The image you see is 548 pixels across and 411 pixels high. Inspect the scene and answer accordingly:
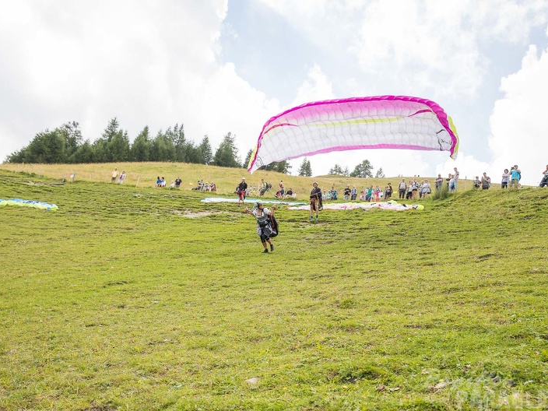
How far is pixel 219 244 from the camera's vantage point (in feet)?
65.4

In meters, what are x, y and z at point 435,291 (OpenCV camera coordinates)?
(3.81, 2.03, 10.06)

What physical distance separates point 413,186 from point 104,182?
28217mm

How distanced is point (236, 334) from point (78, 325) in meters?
3.92

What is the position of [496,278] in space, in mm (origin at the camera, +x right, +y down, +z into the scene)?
(5465, 1789, 10466)

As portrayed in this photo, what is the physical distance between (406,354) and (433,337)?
76cm

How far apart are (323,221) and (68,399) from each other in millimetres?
19946

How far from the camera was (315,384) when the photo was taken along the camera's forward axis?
19.3ft

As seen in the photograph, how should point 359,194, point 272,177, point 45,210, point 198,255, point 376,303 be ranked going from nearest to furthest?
1. point 376,303
2. point 198,255
3. point 45,210
4. point 359,194
5. point 272,177

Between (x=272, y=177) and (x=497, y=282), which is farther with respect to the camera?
(x=272, y=177)

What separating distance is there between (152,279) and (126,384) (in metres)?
7.50

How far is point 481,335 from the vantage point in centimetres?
689

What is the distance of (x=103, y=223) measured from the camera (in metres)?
24.9

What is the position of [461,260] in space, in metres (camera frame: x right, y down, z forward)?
(5.91, 1.72, 13.39)

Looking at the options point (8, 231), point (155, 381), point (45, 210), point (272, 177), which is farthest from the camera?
point (272, 177)

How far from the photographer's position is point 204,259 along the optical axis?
16969mm

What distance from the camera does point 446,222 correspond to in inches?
849

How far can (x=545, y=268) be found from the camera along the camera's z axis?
10.7 meters

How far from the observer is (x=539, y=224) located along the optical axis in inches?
698

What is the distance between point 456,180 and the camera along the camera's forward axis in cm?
3072

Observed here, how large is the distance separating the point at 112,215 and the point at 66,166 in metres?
34.4

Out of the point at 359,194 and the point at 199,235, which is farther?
the point at 359,194

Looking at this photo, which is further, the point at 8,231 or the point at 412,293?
the point at 8,231
